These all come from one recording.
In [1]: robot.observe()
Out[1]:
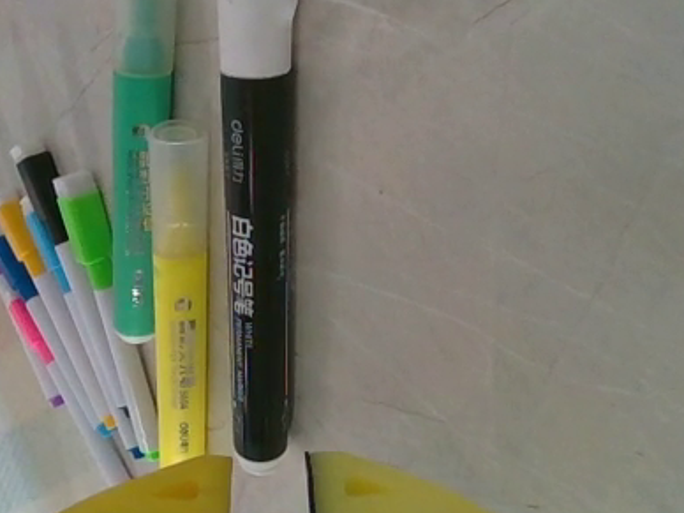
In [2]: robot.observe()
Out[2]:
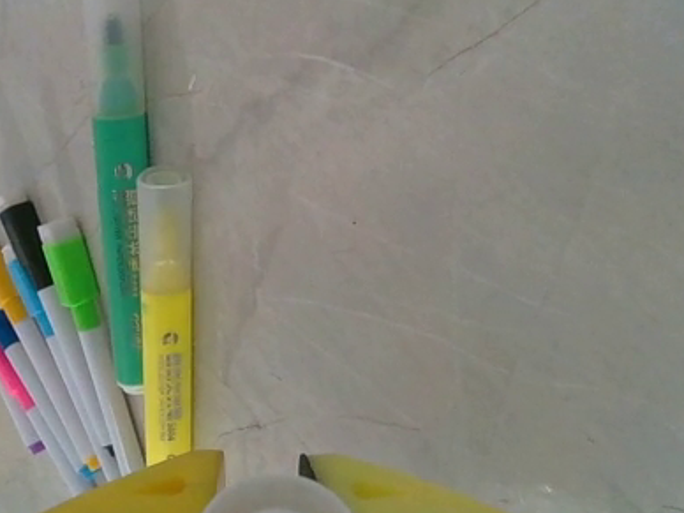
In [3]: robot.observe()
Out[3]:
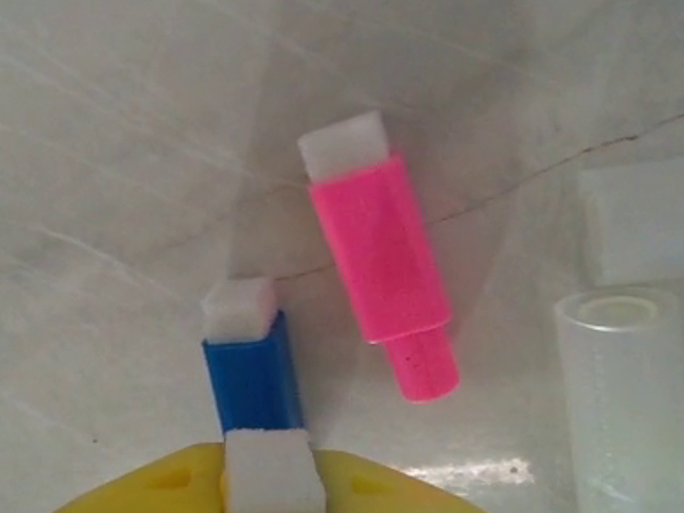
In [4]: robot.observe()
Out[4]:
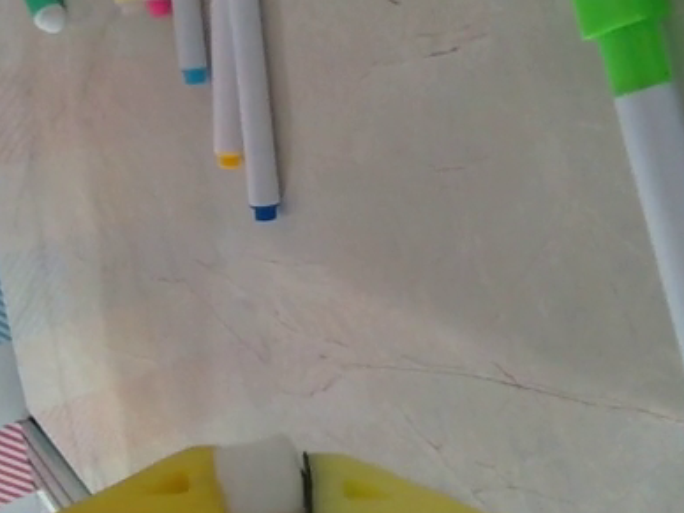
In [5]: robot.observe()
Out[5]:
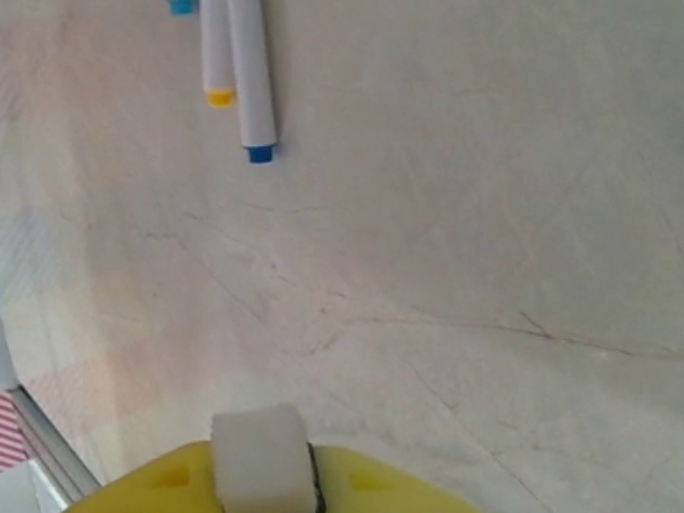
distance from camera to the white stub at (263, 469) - 0.08m
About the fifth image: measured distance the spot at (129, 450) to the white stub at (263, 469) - 0.36m
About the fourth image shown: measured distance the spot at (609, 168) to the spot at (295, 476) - 0.09m
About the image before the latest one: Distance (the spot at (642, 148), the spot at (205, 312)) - 0.20m
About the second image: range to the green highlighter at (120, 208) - 0.20m
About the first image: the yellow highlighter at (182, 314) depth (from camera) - 0.20m
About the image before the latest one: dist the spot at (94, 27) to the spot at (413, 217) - 0.20m
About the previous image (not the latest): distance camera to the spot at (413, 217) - 0.18m
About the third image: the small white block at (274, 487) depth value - 0.08m
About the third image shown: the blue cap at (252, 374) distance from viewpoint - 0.10m
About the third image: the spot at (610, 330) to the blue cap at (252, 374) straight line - 0.05m
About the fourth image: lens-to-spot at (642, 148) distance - 0.13m
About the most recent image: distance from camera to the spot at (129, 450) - 0.41m
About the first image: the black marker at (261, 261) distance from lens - 0.16m
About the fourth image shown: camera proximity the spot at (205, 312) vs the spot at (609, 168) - the spot at (609, 168)
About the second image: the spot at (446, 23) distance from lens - 0.13m
